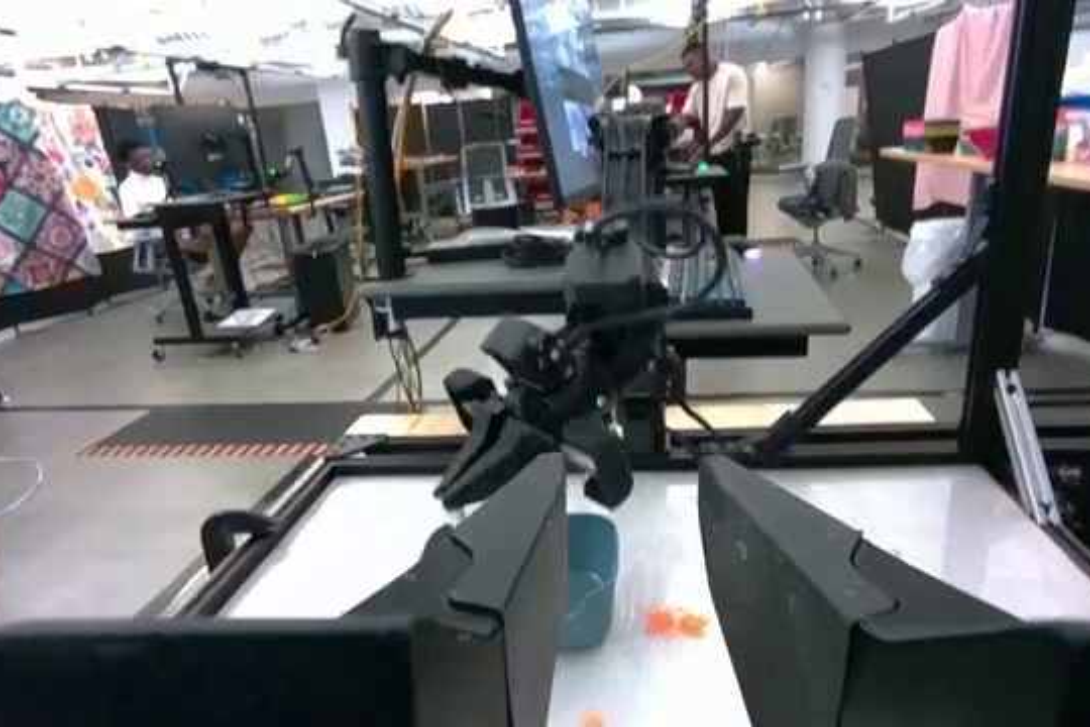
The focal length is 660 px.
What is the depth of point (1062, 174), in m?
1.849
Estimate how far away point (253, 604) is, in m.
0.563
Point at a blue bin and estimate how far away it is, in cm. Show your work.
Position in the image: (594, 534)
Opposite edges: (586, 648), (595, 515)
Size in the image = √((595 - 586)² + (648 - 515)²) = 133 px
Real size ≈ 10.5 cm
Distance = focal length · real size / size in the image = 660 · 10.5 / 133 = 52.1 cm
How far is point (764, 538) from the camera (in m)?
0.077
